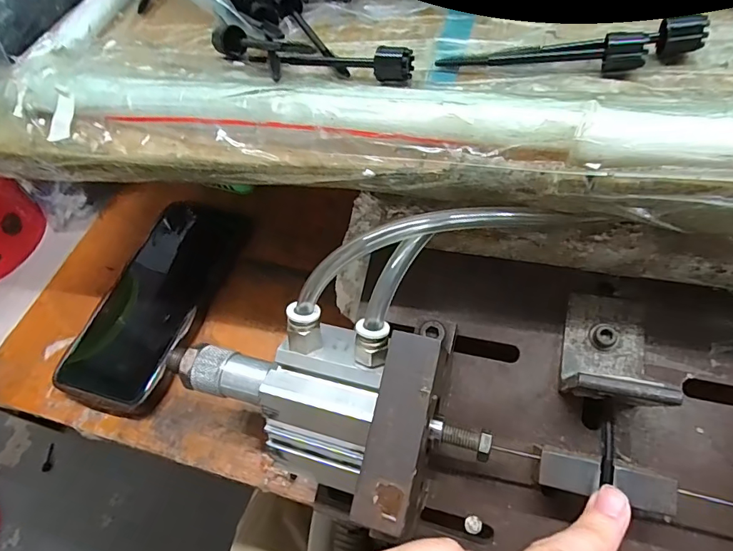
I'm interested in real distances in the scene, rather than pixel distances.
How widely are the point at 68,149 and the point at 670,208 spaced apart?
0.923 feet

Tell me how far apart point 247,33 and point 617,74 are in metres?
0.187

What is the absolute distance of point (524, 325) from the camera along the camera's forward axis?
9.24 inches

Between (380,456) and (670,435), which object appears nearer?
(380,456)

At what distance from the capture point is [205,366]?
0.225m

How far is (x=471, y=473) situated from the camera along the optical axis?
22.1 centimetres

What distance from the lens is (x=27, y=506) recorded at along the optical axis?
0.991m

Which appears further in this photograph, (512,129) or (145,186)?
(145,186)

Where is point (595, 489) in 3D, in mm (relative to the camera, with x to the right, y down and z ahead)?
(91, 84, 181)

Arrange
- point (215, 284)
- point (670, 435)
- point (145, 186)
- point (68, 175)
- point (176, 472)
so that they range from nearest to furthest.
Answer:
point (670, 435) → point (68, 175) → point (215, 284) → point (145, 186) → point (176, 472)

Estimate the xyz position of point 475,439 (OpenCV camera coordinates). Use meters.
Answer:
(0.046, 0.070, 0.196)

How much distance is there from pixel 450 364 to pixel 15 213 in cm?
38.0

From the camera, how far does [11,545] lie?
94.0 cm

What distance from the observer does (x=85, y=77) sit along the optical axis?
0.245m

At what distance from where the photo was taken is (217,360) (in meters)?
0.226

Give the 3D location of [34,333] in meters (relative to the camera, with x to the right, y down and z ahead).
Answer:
(-0.251, 0.044, 0.347)

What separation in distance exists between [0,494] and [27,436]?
12.4cm

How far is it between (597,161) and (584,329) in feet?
0.297

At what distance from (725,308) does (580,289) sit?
0.206 ft

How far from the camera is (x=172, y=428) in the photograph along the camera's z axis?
291mm

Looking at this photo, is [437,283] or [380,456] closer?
[380,456]

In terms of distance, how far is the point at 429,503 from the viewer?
221 mm

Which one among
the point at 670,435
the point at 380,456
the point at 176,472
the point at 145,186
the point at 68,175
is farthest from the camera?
the point at 176,472
